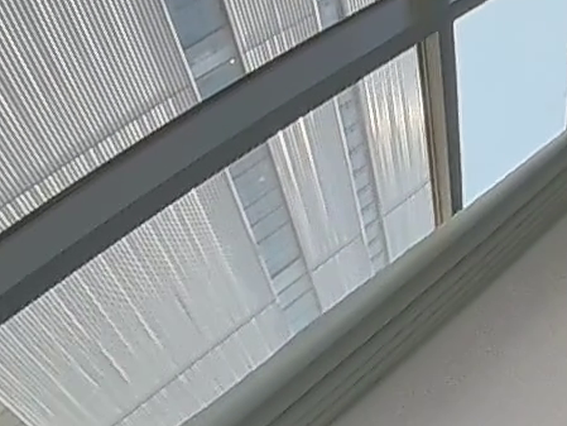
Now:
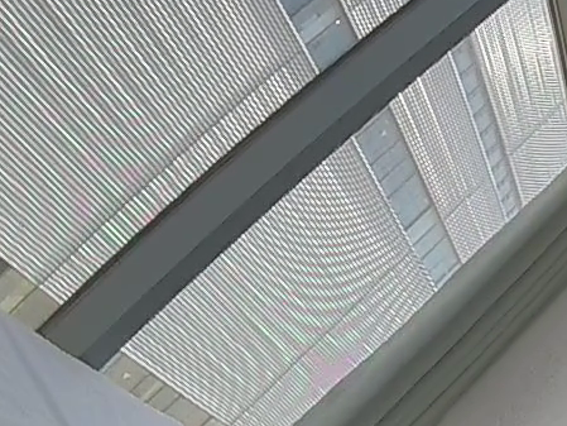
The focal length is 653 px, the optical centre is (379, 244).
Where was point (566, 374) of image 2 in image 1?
out of view
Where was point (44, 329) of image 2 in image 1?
out of view
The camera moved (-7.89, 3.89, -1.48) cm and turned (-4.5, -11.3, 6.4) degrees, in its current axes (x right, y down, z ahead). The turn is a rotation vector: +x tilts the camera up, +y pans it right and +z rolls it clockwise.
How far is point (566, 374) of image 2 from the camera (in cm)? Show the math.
In image 1: out of view, so can't triangulate
Depth ~ 214.5 cm
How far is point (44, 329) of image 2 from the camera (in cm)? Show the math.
In image 1: out of view, so can't triangulate
Depth ~ 136.0 cm
